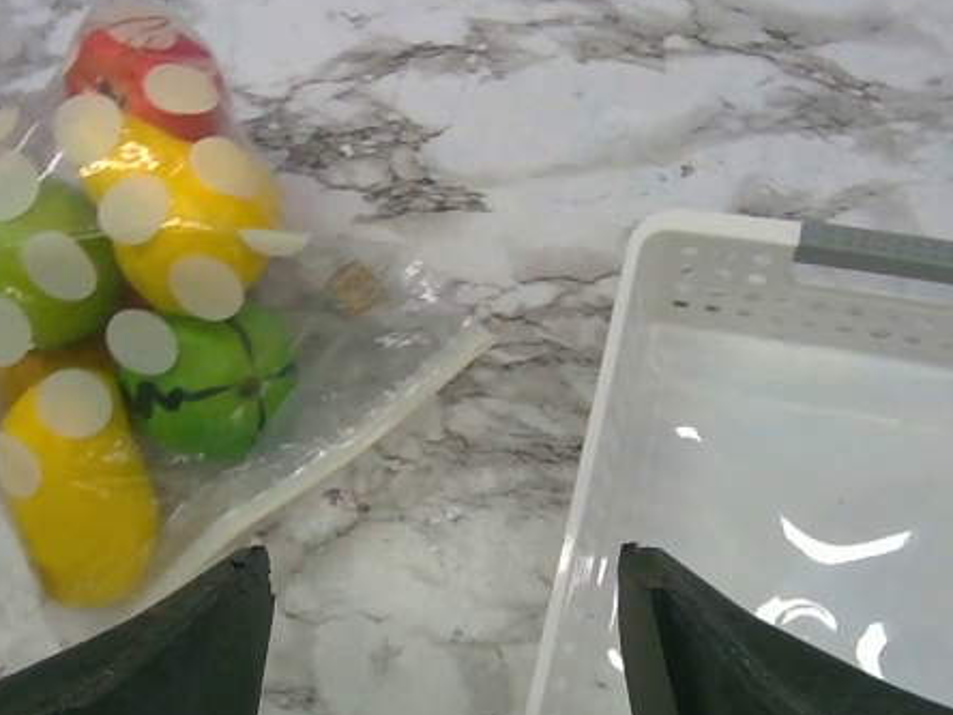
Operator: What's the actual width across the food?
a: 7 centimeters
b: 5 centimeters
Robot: a
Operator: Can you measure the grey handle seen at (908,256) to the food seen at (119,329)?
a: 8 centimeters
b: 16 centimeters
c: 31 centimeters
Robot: c
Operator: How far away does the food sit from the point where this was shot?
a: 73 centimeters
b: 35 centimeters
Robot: b
